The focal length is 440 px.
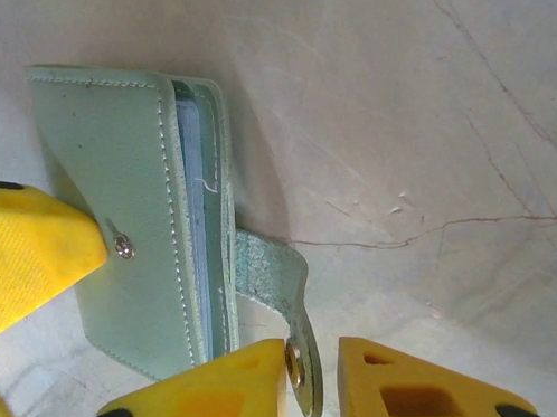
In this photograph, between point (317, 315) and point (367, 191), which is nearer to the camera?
point (367, 191)

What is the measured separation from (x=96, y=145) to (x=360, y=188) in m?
0.076

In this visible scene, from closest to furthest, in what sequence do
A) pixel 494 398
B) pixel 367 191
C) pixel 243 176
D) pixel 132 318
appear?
1. pixel 494 398
2. pixel 367 191
3. pixel 243 176
4. pixel 132 318

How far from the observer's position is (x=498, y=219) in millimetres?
85

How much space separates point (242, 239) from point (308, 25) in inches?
2.37

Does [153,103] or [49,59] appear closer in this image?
[153,103]

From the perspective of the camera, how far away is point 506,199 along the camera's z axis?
0.083m

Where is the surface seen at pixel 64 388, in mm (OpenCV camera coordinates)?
(-117, 98, 248)

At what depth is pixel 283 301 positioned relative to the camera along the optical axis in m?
0.121

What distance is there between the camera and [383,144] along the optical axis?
0.311ft

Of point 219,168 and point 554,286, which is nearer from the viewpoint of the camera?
point 554,286

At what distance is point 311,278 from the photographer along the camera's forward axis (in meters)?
0.119

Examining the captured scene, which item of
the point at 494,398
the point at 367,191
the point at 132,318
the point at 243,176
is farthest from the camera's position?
the point at 132,318

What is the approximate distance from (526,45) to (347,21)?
0.035m

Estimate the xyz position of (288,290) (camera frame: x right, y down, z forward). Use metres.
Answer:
(0.003, 0.022, 0.118)

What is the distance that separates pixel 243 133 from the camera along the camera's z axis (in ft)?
0.385

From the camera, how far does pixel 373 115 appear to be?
94mm

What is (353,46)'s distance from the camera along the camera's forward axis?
0.092m

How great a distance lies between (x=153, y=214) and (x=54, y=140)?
0.150 ft

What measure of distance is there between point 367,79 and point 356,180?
2.3 centimetres

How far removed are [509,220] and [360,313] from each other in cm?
4.5

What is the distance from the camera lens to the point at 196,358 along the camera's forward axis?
0.445 ft

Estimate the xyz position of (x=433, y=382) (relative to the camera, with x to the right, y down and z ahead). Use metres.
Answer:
(0.025, 0.028, 0.070)
